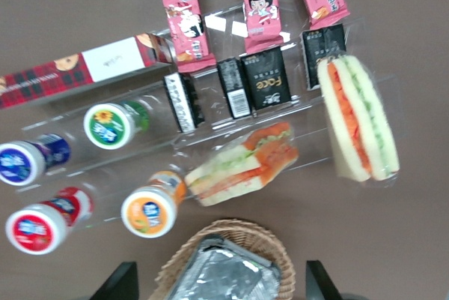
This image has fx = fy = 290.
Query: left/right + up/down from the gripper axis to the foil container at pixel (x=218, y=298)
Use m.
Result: left by 0.036 m / down by 0.231 m
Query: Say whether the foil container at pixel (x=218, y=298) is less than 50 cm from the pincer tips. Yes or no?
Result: yes
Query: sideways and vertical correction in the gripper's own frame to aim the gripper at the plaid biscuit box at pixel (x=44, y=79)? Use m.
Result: left by 0.258 m / up by 0.138 m
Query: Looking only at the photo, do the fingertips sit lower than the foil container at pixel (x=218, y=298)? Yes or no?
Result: no
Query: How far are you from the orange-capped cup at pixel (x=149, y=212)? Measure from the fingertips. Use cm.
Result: 17.3 cm
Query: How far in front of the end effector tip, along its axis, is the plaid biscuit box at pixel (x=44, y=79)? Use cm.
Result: 24.7 cm
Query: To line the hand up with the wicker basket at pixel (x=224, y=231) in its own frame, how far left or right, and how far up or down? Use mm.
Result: left by 25 mm / down by 108 mm
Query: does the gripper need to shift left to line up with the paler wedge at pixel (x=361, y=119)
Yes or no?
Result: no
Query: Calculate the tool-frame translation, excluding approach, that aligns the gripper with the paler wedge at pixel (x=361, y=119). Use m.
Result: right by 0.130 m / up by 0.081 m
